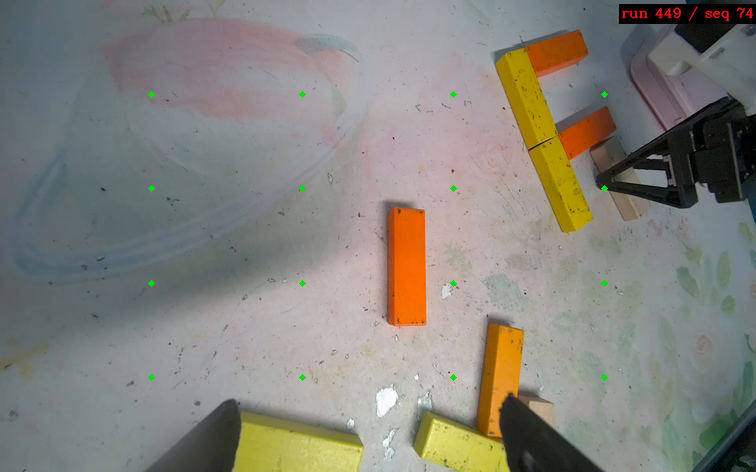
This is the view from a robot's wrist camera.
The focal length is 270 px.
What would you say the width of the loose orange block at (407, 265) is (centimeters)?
3 cm.

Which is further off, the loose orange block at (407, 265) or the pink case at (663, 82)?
The pink case.

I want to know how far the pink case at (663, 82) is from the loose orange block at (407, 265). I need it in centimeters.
38 cm.

